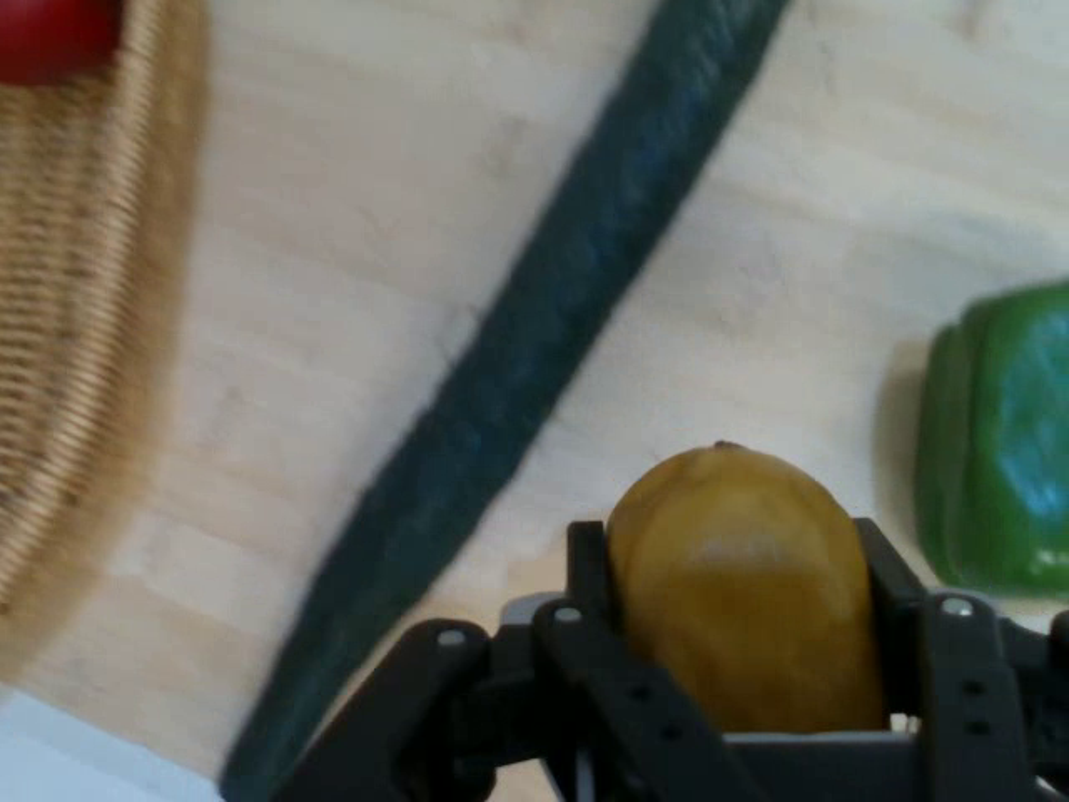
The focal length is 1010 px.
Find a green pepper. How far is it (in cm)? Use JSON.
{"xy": [993, 450], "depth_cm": 25.2}
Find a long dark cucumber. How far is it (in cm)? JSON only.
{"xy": [632, 174], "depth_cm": 30.1}
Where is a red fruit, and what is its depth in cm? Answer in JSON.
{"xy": [54, 40], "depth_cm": 30.6}
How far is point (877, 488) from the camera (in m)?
0.31
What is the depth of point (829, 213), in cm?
33.0
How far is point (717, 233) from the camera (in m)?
0.33
